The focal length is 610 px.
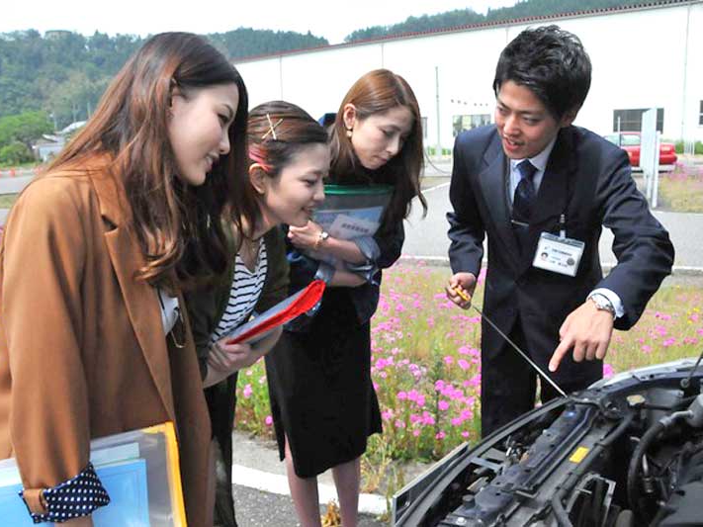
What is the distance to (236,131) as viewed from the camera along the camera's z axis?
1.54 metres

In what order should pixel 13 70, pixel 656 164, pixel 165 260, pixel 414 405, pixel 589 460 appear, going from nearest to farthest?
pixel 165 260
pixel 589 460
pixel 414 405
pixel 656 164
pixel 13 70

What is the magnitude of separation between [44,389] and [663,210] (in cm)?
1162

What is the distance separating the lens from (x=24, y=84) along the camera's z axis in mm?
16754

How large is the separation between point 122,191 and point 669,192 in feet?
46.4

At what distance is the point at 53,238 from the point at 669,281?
6056mm

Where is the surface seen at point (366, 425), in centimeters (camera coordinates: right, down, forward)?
(6, 65, 244)

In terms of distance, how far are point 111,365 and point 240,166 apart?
611 millimetres

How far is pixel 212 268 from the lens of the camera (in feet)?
5.09

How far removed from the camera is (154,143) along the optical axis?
127 centimetres

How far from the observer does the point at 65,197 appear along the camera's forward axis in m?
1.17

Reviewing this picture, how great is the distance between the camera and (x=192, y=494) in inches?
60.3

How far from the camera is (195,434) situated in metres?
1.46

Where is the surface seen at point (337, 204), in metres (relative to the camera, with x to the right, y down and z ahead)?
(-0.05, -0.21, 2.18)

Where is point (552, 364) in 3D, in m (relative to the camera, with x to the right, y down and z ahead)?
(0.59, 0.30, 1.81)

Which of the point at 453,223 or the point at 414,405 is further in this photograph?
the point at 414,405

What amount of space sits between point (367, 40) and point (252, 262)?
1556 inches

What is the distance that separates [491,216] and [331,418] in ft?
3.18

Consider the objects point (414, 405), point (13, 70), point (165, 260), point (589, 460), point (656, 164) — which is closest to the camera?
point (165, 260)

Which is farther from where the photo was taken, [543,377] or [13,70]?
[13,70]

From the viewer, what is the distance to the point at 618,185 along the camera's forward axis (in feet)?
6.79

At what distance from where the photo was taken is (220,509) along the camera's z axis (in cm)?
238

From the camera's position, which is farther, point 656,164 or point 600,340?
point 656,164
